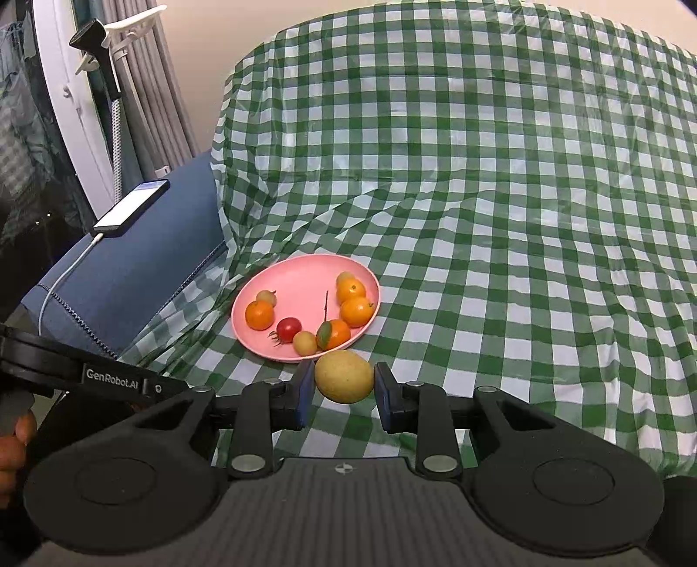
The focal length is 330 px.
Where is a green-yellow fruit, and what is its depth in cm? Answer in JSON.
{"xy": [344, 378], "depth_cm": 13.2}
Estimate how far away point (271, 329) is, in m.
0.420
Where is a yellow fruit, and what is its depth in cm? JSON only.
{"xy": [303, 341], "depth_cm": 37.3}
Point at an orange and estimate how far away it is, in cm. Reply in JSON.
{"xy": [260, 312], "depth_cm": 41.3}
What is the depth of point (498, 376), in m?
0.317
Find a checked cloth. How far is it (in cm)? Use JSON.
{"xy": [504, 160], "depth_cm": 56.0}
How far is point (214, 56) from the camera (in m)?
0.806
